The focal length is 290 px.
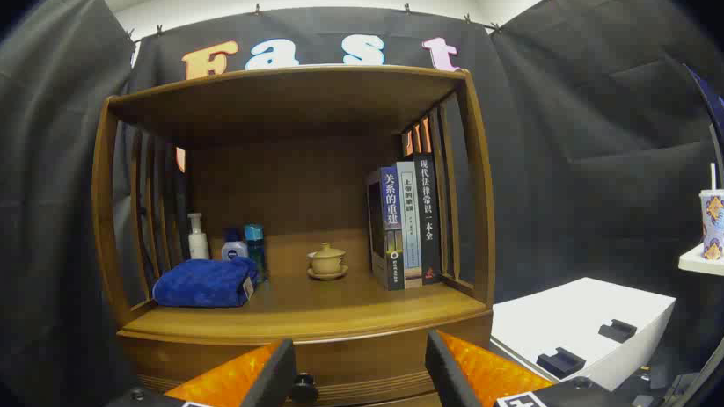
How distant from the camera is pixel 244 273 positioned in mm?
493

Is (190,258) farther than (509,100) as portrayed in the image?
No

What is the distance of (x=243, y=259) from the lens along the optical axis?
54.0 cm

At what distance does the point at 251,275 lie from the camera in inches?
20.75

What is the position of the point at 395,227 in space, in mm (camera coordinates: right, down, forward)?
(60, 48, 508)

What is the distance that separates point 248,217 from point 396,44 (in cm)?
108.6

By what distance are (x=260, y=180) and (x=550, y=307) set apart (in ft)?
2.869

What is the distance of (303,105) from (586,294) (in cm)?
99.1

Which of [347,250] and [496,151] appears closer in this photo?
[347,250]

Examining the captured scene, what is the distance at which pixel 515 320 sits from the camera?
0.584m

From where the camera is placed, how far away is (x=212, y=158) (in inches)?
26.32

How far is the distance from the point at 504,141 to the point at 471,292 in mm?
934

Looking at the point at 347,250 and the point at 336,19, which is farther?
the point at 336,19

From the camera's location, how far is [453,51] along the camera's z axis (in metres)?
1.167

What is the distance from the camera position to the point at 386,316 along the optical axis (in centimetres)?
38.7

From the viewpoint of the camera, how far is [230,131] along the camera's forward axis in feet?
1.909

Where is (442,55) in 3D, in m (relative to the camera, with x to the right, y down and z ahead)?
(0.380, -0.808, 1.157)
